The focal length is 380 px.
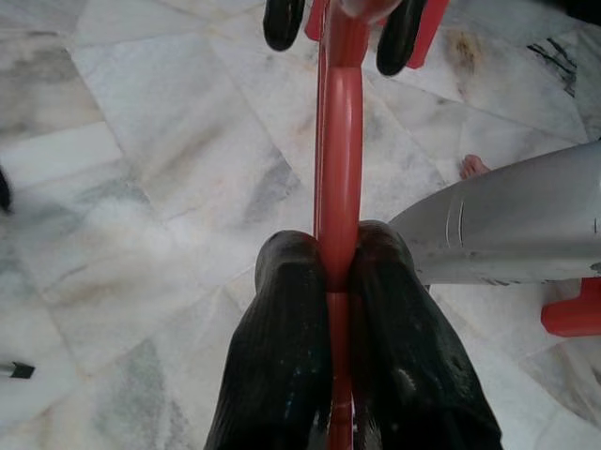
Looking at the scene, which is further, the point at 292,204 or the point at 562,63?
the point at 562,63

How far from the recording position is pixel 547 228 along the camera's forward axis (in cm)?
24.2

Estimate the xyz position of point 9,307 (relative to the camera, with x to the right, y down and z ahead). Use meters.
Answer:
(-0.576, 0.169, 0.728)

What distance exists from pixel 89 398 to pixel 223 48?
85.7 cm

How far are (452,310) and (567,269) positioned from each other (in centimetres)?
62.8

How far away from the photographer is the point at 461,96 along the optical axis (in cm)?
101.7

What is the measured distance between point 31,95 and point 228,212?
55.1 cm

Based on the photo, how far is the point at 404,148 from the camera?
0.940 m

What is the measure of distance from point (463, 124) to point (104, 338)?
3.211 ft

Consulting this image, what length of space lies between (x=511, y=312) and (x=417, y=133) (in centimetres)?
48.3

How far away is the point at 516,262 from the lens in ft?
0.882

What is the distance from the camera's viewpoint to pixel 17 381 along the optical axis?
68.7 cm

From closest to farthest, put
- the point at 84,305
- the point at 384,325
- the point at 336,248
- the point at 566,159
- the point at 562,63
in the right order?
the point at 384,325
the point at 336,248
the point at 566,159
the point at 84,305
the point at 562,63

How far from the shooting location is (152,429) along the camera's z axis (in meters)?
0.684

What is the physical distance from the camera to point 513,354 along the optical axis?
2.720ft

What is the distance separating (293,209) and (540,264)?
637mm

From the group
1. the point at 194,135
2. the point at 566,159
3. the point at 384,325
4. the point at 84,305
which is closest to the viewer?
the point at 384,325

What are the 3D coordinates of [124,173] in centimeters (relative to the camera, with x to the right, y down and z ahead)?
(-40.5, -10.8, 84.1)

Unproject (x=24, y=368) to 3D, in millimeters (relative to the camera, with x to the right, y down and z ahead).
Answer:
(-517, 273, 687)

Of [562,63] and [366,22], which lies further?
[562,63]

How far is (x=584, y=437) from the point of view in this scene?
0.793 metres

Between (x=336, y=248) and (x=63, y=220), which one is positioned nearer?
(x=336, y=248)

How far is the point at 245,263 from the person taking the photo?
2.643ft
